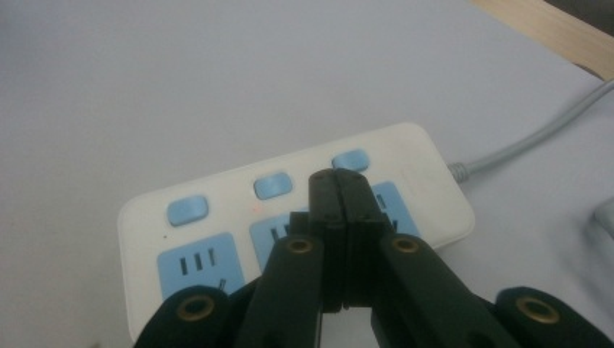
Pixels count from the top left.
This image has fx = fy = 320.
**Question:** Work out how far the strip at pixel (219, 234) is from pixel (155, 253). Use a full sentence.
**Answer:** Taking depth into account, the strip at pixel (219, 234) and pixel (155, 253) are 1.1 inches apart.

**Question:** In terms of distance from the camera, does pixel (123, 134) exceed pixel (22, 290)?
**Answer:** yep

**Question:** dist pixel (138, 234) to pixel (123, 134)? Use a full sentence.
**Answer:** The Euclidean distance from pixel (138, 234) to pixel (123, 134) measures 3.3 inches.

